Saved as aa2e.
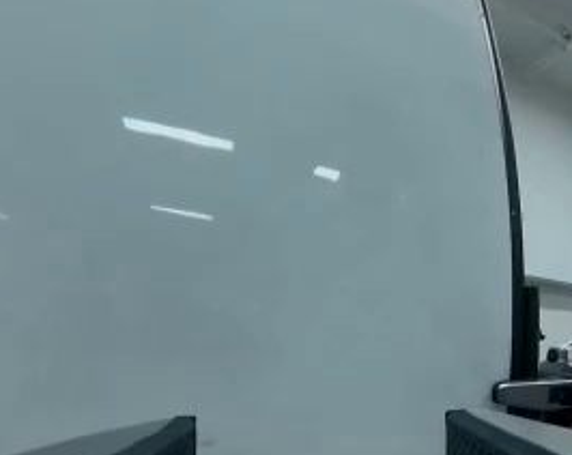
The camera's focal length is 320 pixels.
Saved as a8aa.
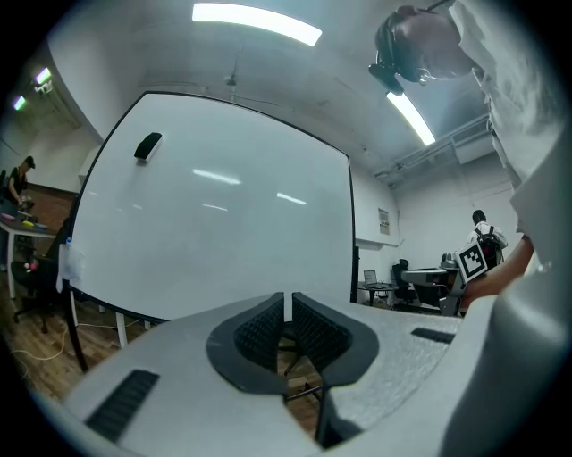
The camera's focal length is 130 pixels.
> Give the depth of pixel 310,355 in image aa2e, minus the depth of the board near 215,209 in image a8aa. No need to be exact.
-25 cm
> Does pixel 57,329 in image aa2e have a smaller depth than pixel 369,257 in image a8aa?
yep
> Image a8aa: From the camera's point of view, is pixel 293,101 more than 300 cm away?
nope
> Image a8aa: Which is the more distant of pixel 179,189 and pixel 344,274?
pixel 344,274
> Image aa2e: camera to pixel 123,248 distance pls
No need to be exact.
18 cm
